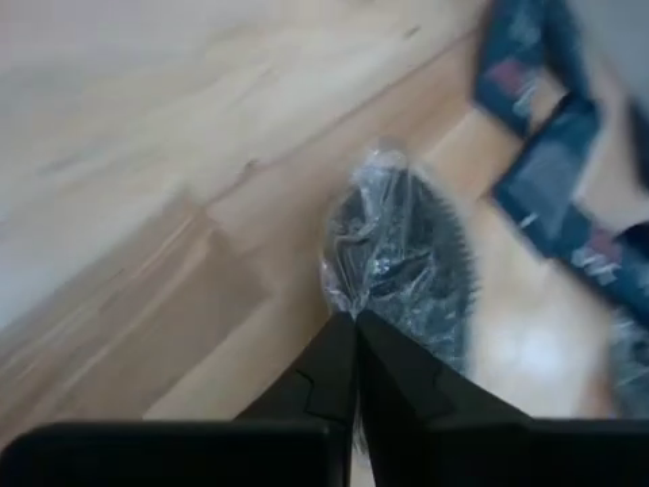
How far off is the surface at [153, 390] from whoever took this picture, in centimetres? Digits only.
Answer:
10.5
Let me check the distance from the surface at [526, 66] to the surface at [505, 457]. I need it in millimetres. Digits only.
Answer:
260
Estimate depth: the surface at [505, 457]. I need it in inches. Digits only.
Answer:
1.5
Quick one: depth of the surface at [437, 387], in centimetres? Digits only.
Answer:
6.7
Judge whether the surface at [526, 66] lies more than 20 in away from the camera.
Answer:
No.
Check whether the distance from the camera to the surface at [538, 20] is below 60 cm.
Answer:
Yes.
